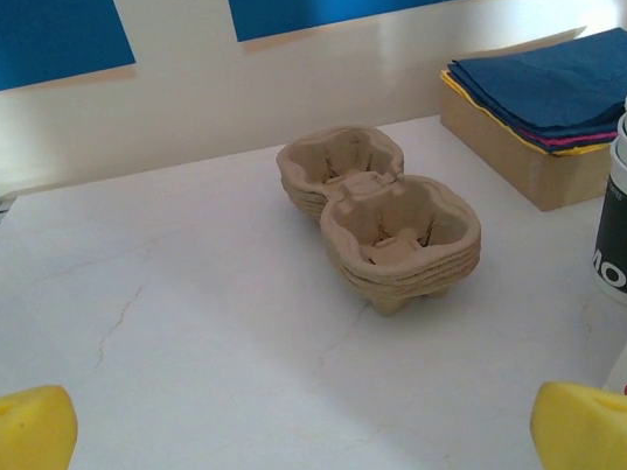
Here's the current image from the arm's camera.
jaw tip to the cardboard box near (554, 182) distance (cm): 39
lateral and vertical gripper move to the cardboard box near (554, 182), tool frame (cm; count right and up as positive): (23, -6)
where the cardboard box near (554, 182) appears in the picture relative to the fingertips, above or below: above
